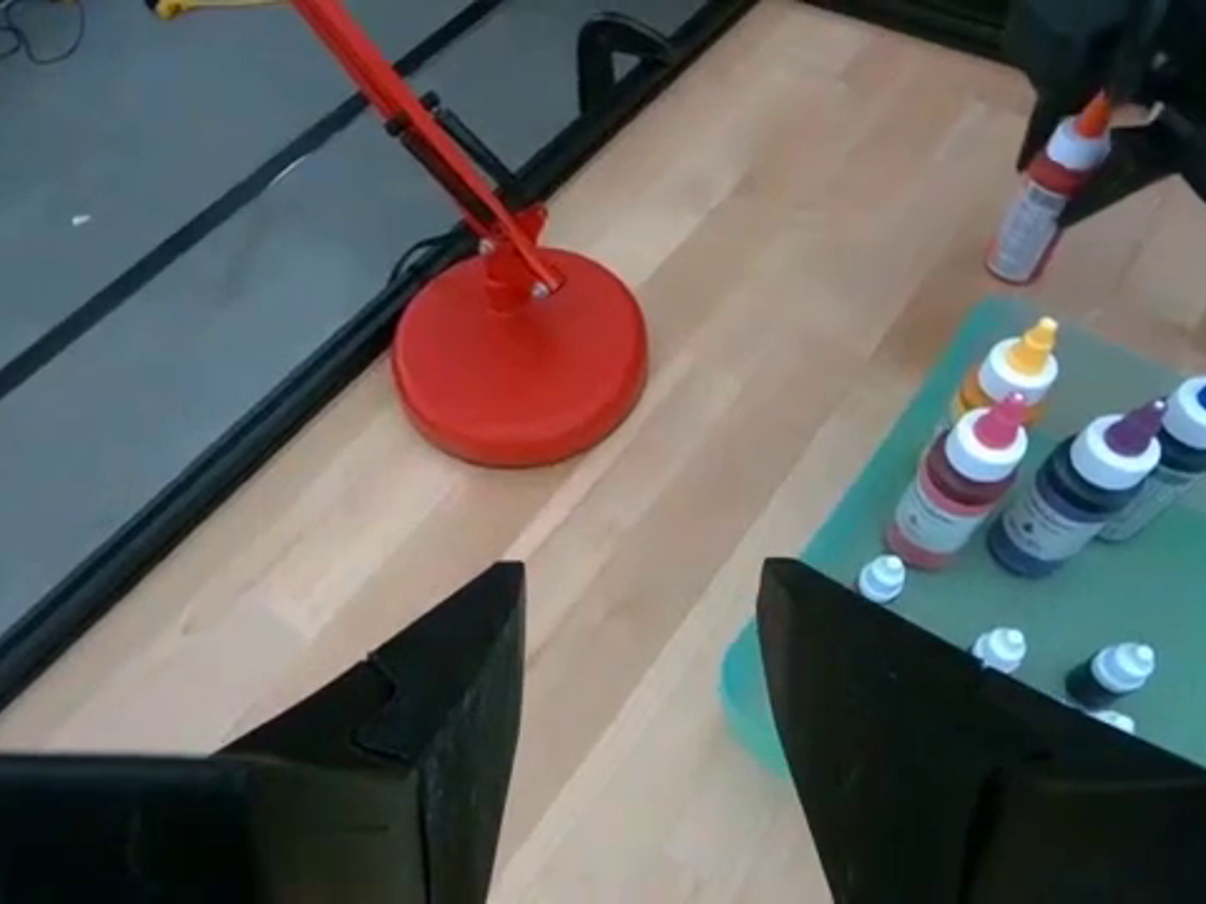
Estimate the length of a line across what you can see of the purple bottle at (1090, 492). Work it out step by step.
Physical size ≈ 3.3 cm
Edges: (1053, 455), (1111, 513)
Apparent size = √((1111 − 1053)² + (513 − 455)²) = 82 px
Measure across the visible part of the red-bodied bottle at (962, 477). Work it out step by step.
Physical size ≈ 3.5 cm
Edges: (927, 450), (996, 504)
Apparent size = √((996 − 927)² + (504 − 450)²) = 88 px
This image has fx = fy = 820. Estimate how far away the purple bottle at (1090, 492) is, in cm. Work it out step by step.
Distance = focal length × physical size / apparent size = 820 × 3.3 / 82 = 33.0 cm
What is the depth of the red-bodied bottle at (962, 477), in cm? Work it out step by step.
Distance = focal length × physical size / apparent size = 820 × 3.5 / 88 = 32.6 cm
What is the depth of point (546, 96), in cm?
208.2
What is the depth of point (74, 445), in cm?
156.7
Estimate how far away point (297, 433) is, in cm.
47.3
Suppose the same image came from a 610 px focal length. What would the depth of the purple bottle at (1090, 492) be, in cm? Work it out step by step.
Distance = focal length × physical size / apparent size = 610 × 3.3 / 82 = 24.5 cm
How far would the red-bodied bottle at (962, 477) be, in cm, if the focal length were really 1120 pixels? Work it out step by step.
Distance = focal length × physical size / apparent size = 1120 × 3.5 / 88 = 44.5 cm
